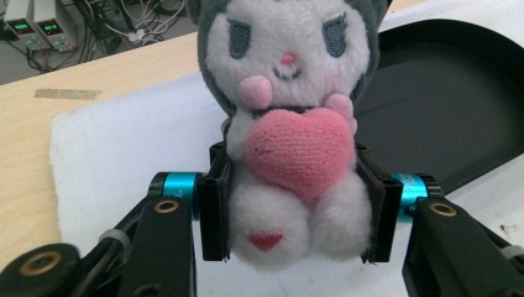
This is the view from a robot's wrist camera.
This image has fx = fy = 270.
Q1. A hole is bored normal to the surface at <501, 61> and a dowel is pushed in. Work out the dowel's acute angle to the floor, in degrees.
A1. 5

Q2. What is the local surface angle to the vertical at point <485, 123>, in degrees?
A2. 87

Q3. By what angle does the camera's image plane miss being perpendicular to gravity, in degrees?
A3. 31

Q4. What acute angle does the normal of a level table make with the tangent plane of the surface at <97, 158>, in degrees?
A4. 88

